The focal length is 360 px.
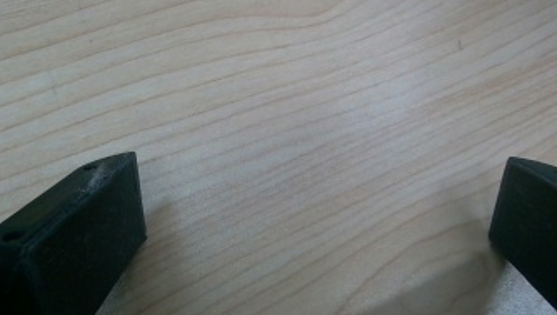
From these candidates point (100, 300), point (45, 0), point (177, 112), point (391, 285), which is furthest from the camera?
point (45, 0)

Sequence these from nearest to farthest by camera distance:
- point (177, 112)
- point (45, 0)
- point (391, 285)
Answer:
point (391, 285), point (177, 112), point (45, 0)

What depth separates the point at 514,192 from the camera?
7.6 centimetres

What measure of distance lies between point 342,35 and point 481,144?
0.058m

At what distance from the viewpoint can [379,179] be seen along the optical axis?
104mm

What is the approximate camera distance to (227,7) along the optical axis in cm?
13.2

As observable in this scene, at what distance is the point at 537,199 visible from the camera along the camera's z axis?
2.74 inches

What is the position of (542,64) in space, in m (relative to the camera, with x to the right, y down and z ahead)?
(0.090, -0.032, 0.120)

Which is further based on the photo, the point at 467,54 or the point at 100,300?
the point at 467,54

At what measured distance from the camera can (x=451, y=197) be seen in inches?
3.98

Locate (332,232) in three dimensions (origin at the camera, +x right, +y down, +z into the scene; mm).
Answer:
(15, 20, 98)

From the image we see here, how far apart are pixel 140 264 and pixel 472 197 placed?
9.2 centimetres

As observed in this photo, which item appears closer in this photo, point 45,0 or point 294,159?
point 294,159

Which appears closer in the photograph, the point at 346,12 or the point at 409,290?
the point at 409,290

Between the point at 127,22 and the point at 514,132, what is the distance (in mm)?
134

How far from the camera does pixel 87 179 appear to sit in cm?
7.4

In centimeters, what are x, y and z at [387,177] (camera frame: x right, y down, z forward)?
(3.2, 0.6, 10.4)

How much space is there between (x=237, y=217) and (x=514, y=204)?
0.217 feet

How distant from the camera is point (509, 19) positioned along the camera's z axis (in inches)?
5.08

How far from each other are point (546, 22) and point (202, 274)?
0.145 metres

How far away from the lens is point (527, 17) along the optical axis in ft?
0.424

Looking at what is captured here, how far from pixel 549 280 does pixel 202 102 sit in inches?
3.87

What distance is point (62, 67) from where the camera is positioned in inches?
4.77
